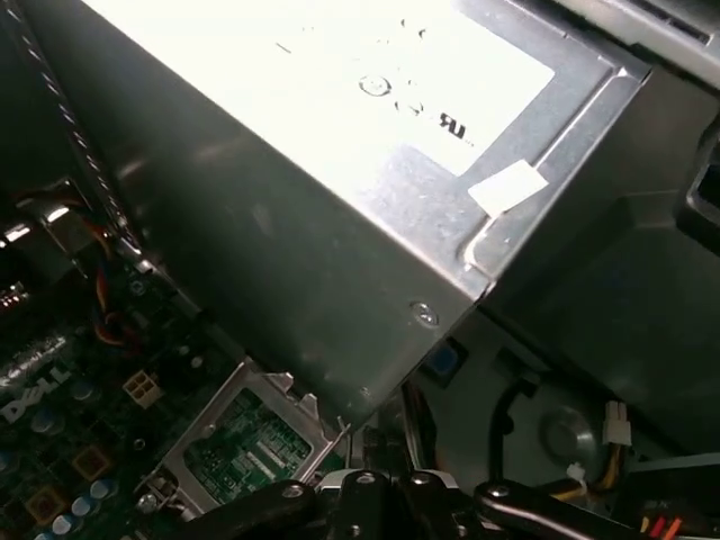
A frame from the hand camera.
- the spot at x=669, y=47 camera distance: 97 millimeters
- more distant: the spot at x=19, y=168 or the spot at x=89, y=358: the spot at x=89, y=358
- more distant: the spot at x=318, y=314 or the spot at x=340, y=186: the spot at x=318, y=314
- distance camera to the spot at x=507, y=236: 75 millimeters
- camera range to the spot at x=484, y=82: 93 millimeters
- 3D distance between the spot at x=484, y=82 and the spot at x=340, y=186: 43 millimeters
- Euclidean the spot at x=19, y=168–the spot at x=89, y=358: 81 millimeters
